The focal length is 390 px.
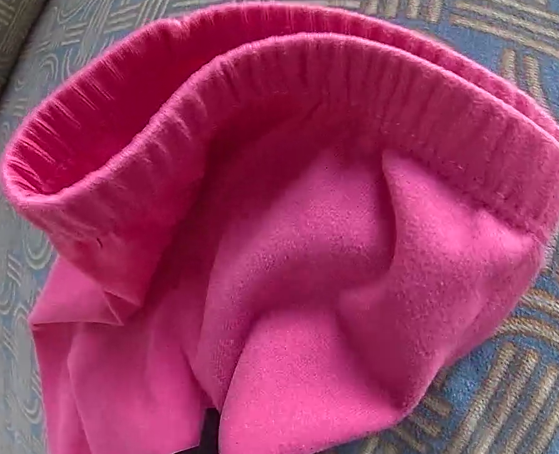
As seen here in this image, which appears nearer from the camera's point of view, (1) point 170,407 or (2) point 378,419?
(2) point 378,419

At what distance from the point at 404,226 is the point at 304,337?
34 millimetres

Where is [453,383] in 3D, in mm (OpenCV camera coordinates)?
(45, 37, 85)

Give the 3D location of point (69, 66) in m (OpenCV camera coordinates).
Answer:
(-0.125, -0.109, 0.202)

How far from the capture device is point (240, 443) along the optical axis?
7.3 centimetres

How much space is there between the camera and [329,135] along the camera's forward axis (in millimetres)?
97

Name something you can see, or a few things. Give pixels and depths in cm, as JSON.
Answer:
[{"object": "ribbed elastic waistband", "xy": [303, 87], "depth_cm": 9.1}, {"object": "pink pants", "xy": [303, 268], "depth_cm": 8.8}]

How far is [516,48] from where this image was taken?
0.265ft

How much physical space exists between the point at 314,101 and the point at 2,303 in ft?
0.86

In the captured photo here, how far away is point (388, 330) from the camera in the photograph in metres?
0.08

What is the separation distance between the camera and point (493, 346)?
8.1 centimetres

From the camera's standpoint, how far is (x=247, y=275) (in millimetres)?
91

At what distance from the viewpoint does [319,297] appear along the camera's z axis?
88mm

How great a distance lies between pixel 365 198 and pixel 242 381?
0.166ft

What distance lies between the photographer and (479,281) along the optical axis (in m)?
0.07

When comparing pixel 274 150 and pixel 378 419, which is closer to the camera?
pixel 378 419
